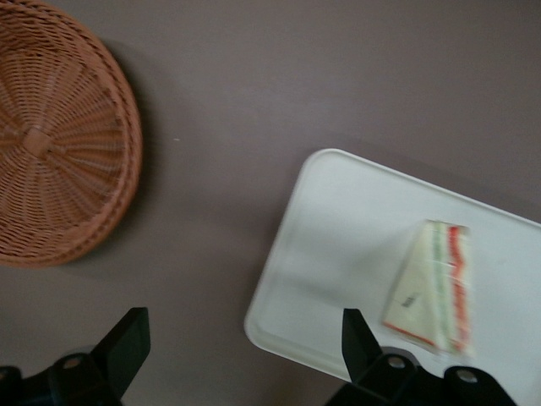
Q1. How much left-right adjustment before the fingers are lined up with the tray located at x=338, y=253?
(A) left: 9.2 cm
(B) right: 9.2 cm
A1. (B)

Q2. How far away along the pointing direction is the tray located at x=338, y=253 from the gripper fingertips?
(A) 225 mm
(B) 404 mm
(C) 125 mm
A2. (A)

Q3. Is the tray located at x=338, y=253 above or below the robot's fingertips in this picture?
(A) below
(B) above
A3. (B)

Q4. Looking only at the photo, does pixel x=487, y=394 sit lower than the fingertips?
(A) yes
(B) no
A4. (A)

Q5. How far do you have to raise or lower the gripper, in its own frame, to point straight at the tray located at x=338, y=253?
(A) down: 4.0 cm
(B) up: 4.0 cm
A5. (A)

